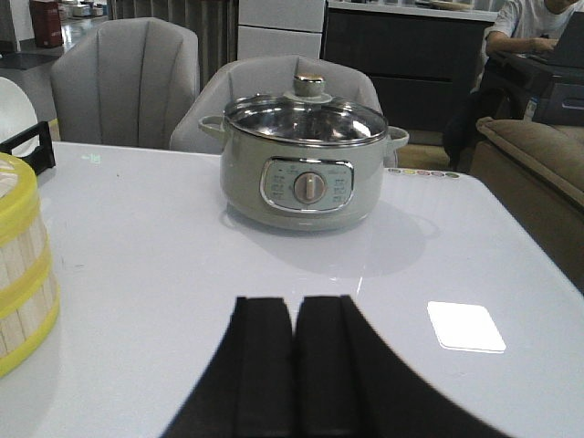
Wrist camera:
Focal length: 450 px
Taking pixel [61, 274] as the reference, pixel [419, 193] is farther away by 28.3cm.
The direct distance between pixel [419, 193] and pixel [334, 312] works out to 72.6cm.
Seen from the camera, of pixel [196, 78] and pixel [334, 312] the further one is pixel [196, 78].
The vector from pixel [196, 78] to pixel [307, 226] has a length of 95.1cm.
